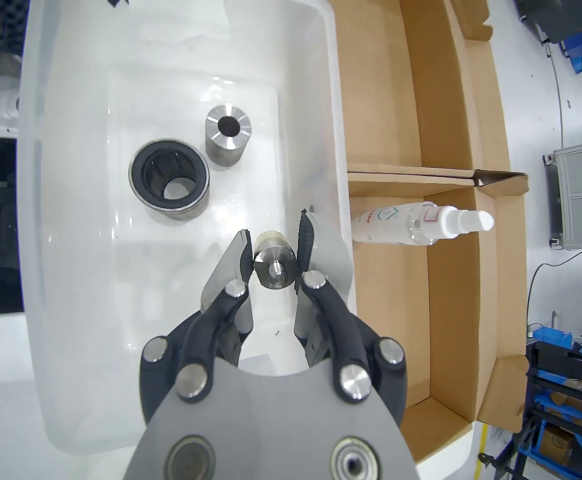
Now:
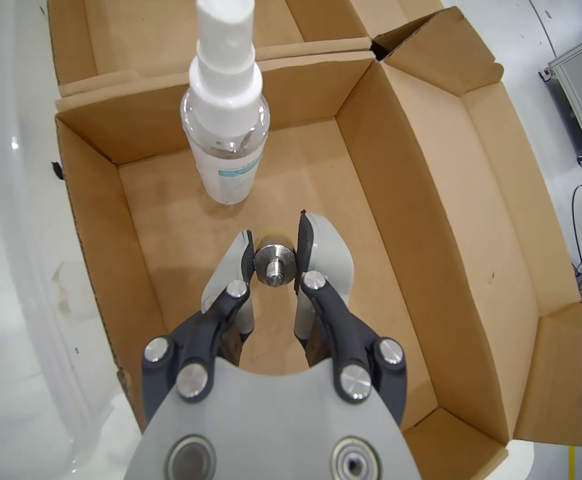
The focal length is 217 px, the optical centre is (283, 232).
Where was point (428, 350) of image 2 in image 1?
[435, 359]
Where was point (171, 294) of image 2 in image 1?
hidden
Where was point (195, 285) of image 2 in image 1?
hidden
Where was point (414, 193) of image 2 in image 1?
[463, 266]
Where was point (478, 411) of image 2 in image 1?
[458, 401]
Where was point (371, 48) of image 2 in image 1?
[472, 177]
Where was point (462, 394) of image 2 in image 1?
[450, 389]
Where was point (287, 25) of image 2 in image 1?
[411, 120]
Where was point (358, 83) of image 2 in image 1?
[452, 189]
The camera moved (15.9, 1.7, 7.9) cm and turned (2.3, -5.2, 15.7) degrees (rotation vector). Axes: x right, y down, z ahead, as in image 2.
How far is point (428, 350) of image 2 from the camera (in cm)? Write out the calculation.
Match in image 1: (435, 359)
Lens distortion: too large to triangulate
Depth ~ 19.5 cm
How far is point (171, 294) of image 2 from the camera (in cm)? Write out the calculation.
Match in image 1: hidden, so can't triangulate
Depth ~ 16.3 cm
